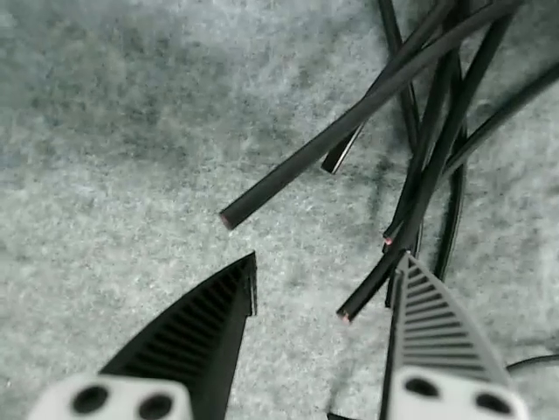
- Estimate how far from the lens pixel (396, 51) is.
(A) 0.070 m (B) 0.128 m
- B
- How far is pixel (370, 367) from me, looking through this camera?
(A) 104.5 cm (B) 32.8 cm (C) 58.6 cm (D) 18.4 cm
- D
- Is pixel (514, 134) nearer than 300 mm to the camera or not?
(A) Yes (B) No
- A
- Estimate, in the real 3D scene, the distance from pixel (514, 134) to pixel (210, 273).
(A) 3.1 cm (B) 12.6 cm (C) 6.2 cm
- B
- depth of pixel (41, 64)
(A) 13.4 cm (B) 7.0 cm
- A
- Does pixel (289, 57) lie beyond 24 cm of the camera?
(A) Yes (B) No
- B
